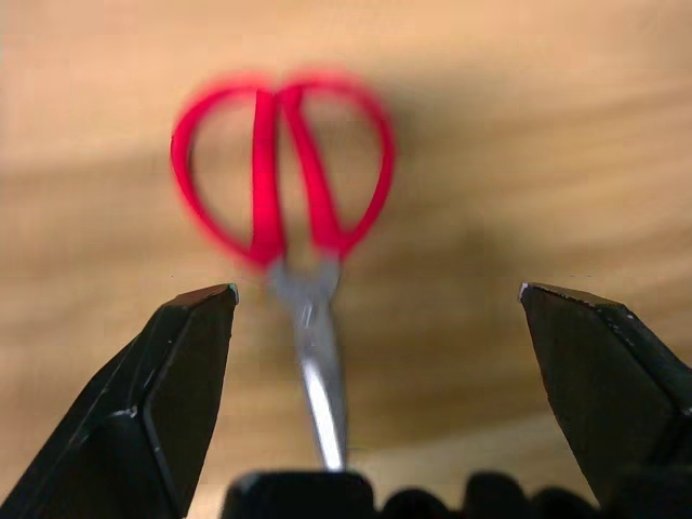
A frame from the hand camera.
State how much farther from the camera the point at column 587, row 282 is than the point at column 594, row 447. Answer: ~2.8 inches.
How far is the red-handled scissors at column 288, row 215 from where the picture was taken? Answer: ~6.1 inches.
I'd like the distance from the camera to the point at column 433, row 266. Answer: ~5.8 inches.
